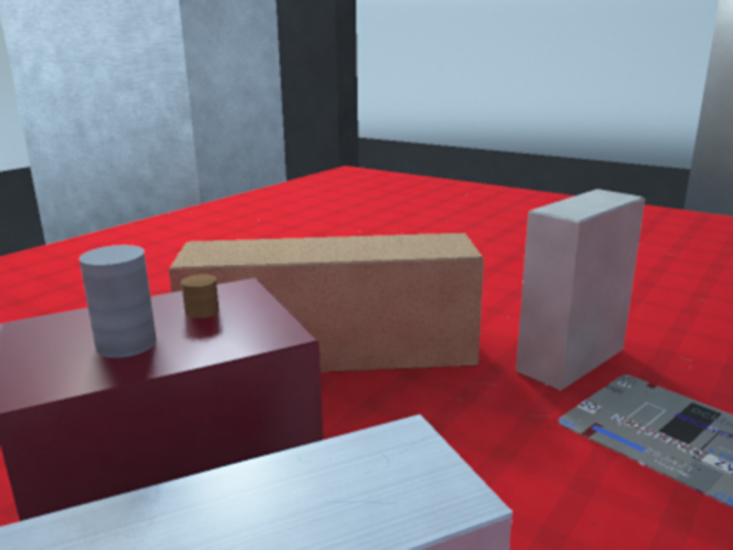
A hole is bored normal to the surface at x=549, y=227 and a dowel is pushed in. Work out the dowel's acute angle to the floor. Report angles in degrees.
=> 0
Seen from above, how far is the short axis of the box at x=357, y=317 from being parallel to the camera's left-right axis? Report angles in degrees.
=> 86
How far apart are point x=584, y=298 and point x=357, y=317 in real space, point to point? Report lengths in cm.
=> 9.5
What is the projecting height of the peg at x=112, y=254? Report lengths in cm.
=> 2.2
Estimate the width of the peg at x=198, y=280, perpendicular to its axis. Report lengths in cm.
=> 0.9
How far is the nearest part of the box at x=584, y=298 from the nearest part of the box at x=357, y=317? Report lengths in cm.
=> 1.7
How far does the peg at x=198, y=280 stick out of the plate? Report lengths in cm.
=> 0.9
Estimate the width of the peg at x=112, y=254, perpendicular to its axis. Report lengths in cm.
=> 1.3
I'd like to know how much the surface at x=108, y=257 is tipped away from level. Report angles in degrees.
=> 1
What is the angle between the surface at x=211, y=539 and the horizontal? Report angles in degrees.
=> 0
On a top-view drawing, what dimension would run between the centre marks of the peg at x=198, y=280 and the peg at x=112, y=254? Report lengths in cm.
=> 2.2
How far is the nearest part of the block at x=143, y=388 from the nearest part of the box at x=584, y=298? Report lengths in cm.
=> 12.2
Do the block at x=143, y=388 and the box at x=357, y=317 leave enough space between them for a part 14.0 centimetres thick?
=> no
